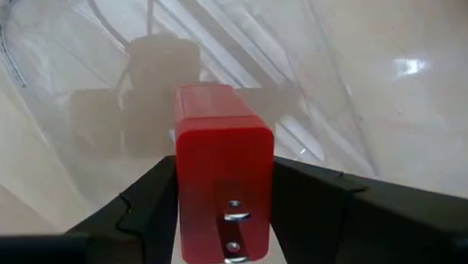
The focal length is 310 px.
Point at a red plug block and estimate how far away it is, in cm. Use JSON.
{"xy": [224, 137], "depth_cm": 8.9}
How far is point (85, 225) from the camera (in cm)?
6.0
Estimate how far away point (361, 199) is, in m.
0.060
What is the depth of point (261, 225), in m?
0.096
